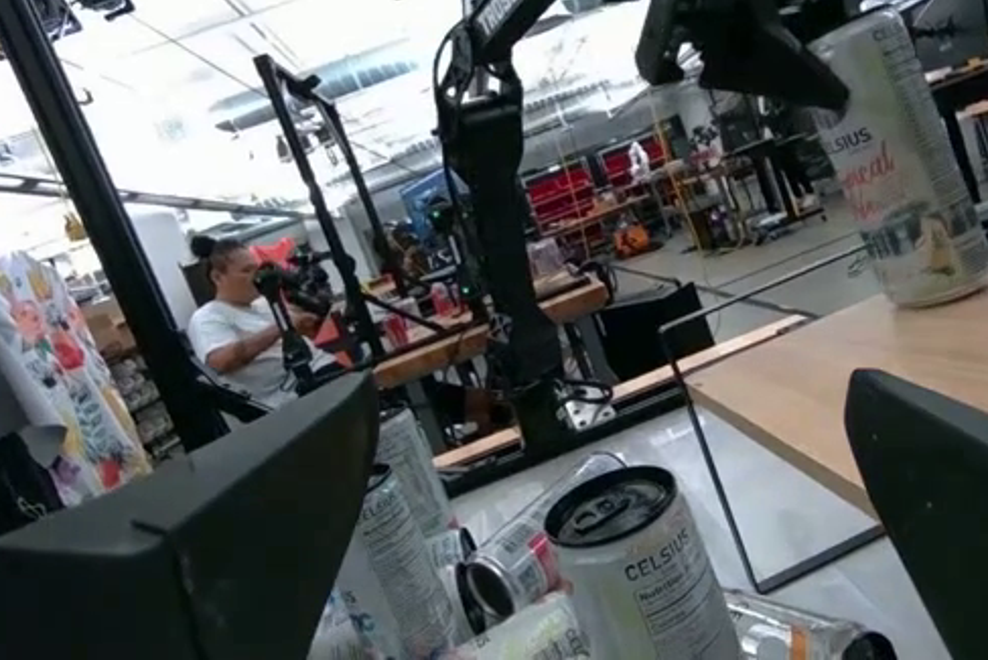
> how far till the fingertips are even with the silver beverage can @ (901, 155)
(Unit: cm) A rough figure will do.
25
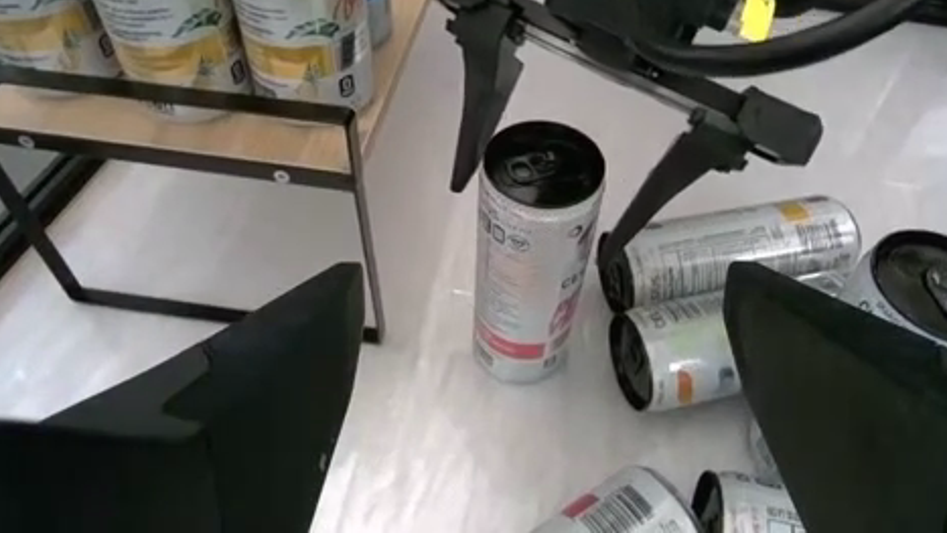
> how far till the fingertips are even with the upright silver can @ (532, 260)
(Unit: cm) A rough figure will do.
17
